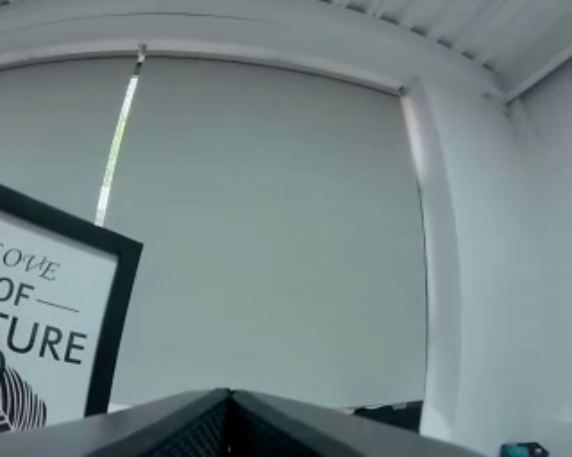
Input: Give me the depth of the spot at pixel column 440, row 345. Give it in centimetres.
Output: That's 130.9 centimetres.
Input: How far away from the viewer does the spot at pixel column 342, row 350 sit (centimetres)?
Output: It's about 121.4 centimetres away.
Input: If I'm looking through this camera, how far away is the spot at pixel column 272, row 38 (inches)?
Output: Maybe 58.0 inches.
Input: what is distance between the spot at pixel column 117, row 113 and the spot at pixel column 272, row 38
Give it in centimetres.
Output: Approximately 99.9 centimetres.
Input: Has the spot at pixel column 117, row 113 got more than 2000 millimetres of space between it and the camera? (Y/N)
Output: N.
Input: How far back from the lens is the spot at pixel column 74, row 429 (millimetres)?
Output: Roughly 46 millimetres.
